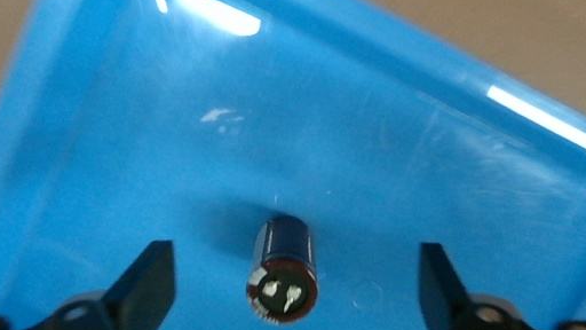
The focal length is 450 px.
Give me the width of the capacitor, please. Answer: around 2.6 cm
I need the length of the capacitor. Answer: around 4.9 cm
